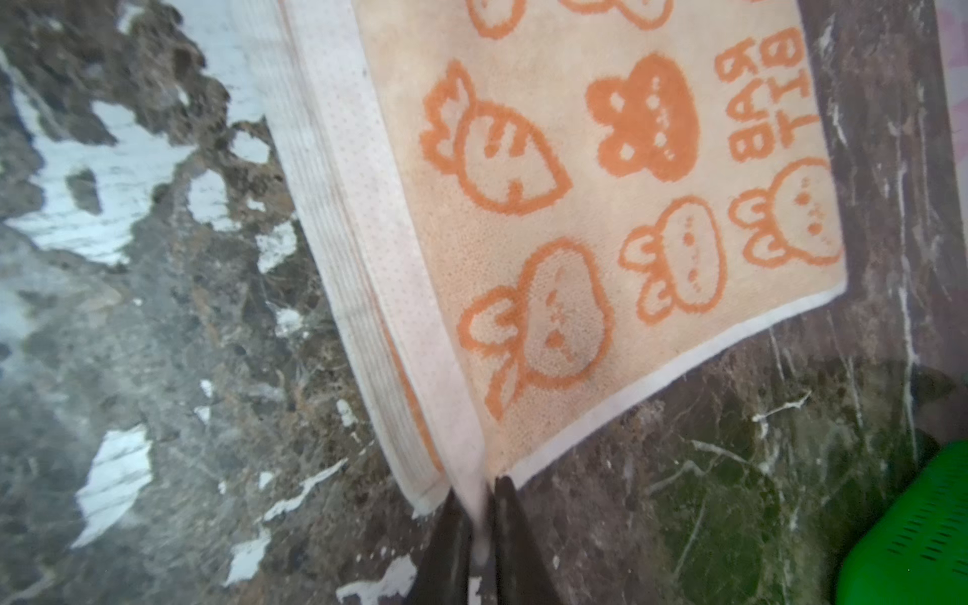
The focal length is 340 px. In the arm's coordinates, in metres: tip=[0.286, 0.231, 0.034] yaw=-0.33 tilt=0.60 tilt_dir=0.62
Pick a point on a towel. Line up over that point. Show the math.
Towel: at (562, 187)
Where the gripper would land: (451, 460)
Gap right in the picture ≈ 0.042 m
Gap up in the picture ≈ 0.091 m
Picture right, in the arm's axes = (cos(yaw), sin(yaw)) = (cos(-0.33), sin(-0.33)) = (0.946, -0.324)
Picture up, in the arm's axes = (-sin(yaw), cos(yaw)) = (0.324, 0.946)
Move = gap right * picture right + gap up * picture up = 0.042 * (0.946, -0.324) + 0.091 * (0.324, 0.946) = (0.069, 0.072) m
New position = tip + move = (0.286, 0.231) + (0.069, 0.072) = (0.355, 0.303) m
Length of the move = sqrt(0.069^2 + 0.072^2) = 0.100 m
Already lined up (within 0.02 m)? 0.100 >= 0.02, so no
